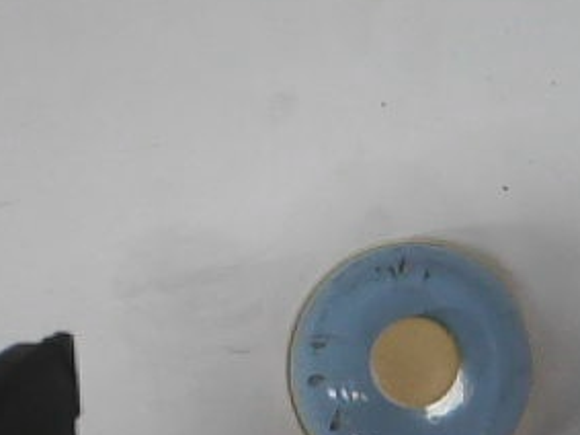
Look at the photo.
please estimate depth for the spot at (54,83)
(Unit: cm) Tell me briefly.
The spot at (54,83) appears at a camera distance of 28.8cm.
Need depth of the spot at (558,306) from the camera. (Unit: cm) Tell me briefly.
The range from the camera to the spot at (558,306) is 26.6cm.
What's the camera's distance to the spot at (273,335)? (Unit: cm) Tell me briefly.
Looking through the camera, the spot at (273,335) is about 27.2cm away.
I want to know how far the spot at (54,83) is from the spot at (226,282). (Unit: cm) Tell me briefly.
A straight line from the spot at (54,83) to the spot at (226,282) would be 7.4cm long.
The spot at (154,181): more than 68cm from the lens or not?
no
